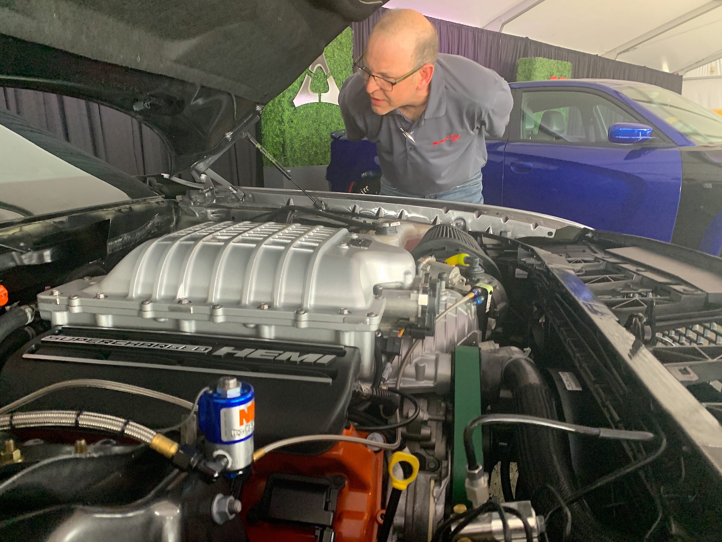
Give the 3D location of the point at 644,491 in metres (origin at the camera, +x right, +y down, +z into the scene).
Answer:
(0.39, 0.30, 0.65)

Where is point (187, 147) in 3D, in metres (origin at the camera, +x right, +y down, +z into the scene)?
(-0.56, -0.40, 1.52)

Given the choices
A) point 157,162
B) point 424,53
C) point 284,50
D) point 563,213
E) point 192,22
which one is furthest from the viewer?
point 157,162

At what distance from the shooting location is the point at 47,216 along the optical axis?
42.3 inches

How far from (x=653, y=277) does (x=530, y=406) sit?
1.96ft

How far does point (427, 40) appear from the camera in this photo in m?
1.95

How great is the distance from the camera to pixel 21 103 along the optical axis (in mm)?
3223

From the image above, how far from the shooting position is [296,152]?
558 cm

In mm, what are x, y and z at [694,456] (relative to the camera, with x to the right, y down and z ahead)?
(398, 221, 562)

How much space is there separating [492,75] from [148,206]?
5.58 feet

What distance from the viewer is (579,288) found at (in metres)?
1.09

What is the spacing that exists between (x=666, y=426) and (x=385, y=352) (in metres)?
0.50

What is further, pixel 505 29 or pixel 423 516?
pixel 505 29

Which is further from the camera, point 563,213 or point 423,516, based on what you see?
point 563,213

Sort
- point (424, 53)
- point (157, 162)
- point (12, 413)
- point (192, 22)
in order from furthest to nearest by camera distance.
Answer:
point (157, 162) → point (424, 53) → point (192, 22) → point (12, 413)

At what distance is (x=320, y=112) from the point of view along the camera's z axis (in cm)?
575

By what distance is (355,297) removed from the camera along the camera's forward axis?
91cm

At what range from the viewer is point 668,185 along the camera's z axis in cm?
275

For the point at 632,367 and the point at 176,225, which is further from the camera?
the point at 176,225

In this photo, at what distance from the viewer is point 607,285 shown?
120 centimetres

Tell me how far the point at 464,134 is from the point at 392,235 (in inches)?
49.0

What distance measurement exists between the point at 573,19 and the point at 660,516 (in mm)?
9300

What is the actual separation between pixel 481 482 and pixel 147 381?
56 centimetres
